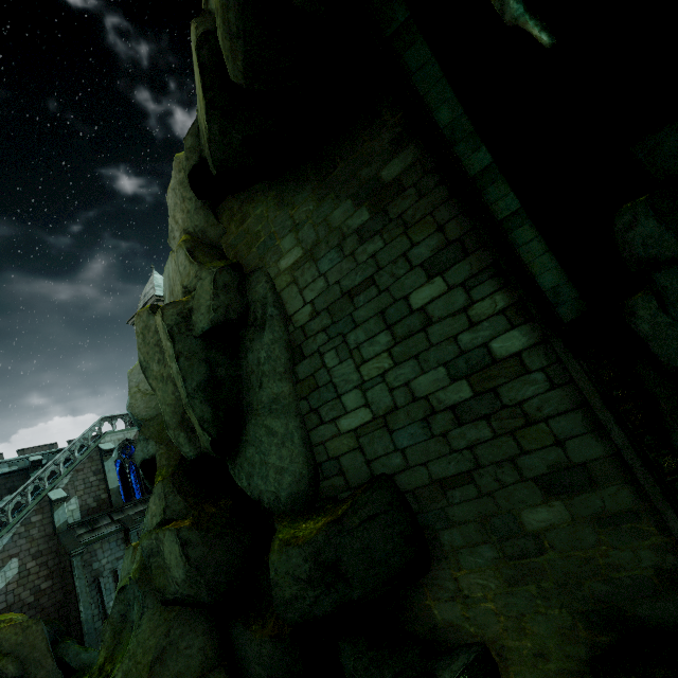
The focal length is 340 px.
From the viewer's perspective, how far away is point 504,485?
6.65 meters

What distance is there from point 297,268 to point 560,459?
748 centimetres

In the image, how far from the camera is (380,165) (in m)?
8.26

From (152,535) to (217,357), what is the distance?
625cm

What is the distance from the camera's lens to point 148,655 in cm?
943

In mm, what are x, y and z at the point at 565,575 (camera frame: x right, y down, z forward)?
(4068, 4259, 6098)

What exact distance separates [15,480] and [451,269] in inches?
1164

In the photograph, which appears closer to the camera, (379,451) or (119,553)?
(379,451)

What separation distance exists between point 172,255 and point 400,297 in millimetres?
8976

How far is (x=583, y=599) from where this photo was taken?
595cm

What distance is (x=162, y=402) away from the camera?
10.9 metres

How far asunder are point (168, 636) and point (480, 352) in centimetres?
1157

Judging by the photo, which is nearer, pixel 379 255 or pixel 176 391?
pixel 379 255

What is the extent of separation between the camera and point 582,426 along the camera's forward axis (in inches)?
237

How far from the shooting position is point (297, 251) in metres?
9.55

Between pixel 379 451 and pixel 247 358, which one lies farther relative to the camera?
pixel 247 358

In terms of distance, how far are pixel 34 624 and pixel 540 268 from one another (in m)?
24.4

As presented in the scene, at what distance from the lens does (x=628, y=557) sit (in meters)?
5.65

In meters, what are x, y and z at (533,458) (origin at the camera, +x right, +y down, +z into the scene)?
(3.67, 2.25, 6.41)

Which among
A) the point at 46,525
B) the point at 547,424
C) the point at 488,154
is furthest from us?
the point at 46,525

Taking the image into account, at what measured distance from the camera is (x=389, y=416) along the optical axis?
7.96 m

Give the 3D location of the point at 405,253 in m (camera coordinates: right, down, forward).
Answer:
(1.54, -1.98, 7.86)

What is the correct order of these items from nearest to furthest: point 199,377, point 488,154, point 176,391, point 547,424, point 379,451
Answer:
point 488,154
point 547,424
point 379,451
point 199,377
point 176,391
